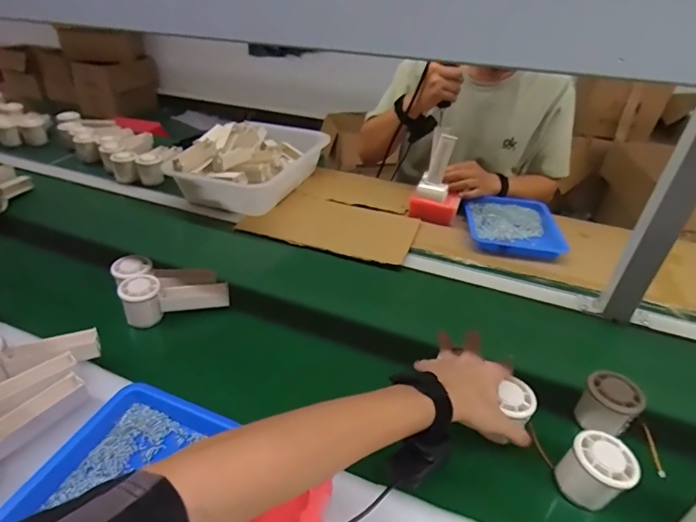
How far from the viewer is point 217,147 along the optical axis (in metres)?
0.900

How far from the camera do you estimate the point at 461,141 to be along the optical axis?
3.457 feet

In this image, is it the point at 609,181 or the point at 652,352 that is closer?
the point at 652,352

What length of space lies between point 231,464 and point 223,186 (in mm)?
653

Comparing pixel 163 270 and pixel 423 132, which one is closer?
pixel 163 270

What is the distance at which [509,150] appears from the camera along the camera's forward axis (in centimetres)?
105.3

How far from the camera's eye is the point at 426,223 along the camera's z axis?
2.929ft

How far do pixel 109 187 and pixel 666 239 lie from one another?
1020 mm

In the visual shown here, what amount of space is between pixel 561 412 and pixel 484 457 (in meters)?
0.165

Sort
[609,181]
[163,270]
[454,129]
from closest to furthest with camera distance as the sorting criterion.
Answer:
1. [163,270]
2. [454,129]
3. [609,181]

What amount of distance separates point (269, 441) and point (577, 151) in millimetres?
2281

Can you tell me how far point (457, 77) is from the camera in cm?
84.8

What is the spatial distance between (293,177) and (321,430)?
655mm

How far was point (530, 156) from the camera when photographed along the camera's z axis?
1062 millimetres

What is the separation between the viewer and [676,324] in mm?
699

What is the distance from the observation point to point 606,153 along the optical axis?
235.4 centimetres

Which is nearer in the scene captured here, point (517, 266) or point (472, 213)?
point (517, 266)

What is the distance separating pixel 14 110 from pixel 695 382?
163.0 cm

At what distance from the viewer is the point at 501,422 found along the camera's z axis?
458 millimetres

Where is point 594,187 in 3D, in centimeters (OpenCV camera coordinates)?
(130.2, -39.1, 242.6)

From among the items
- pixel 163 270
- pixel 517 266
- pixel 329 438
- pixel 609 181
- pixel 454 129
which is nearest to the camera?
pixel 329 438

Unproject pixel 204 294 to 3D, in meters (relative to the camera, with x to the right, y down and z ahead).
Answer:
(-0.216, 0.050, 0.638)

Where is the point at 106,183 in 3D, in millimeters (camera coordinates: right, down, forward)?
(-548, -175, 943)
